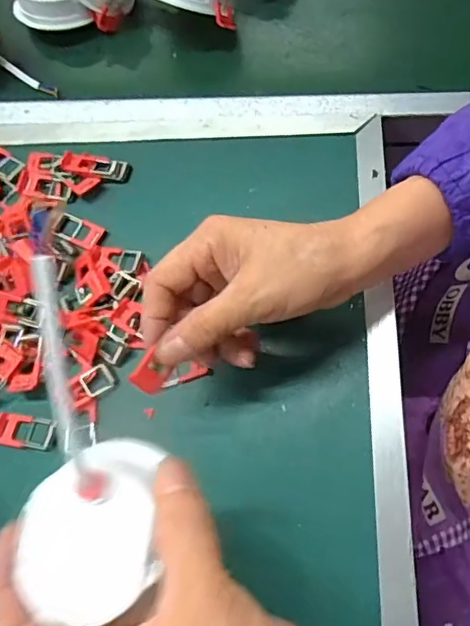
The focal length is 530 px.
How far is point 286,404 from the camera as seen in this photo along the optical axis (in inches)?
13.26

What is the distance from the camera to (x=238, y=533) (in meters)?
0.319

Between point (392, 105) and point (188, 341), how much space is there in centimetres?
25.7

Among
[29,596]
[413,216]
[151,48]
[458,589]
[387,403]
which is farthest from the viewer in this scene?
[151,48]

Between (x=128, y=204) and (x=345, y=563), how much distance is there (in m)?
0.279

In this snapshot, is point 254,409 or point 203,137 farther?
point 203,137

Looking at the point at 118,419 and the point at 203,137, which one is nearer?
the point at 118,419

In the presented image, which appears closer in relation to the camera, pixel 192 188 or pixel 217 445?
pixel 217 445

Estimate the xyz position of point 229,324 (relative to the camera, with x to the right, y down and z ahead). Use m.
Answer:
(0.000, 0.005, 0.278)

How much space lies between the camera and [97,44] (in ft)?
1.568

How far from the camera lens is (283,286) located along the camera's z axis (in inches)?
10.65

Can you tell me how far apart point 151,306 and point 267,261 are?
2.61 inches

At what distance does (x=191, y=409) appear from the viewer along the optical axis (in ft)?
1.138

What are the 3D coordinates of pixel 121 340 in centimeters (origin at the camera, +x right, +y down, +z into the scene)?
(-6.7, 1.6, 36.2)

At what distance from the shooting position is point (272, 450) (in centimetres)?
33.3

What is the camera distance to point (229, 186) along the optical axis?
39.1cm

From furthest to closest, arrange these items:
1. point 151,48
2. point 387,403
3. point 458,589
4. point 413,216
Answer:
point 151,48 > point 458,589 > point 387,403 > point 413,216

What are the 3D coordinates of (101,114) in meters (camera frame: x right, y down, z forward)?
(-0.099, -0.157, 0.436)

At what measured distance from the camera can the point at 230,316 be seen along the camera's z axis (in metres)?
0.277

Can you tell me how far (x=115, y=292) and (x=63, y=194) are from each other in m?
0.091

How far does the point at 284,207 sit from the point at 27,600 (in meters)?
0.263

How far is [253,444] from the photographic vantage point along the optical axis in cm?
33.6

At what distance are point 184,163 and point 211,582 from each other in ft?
0.953
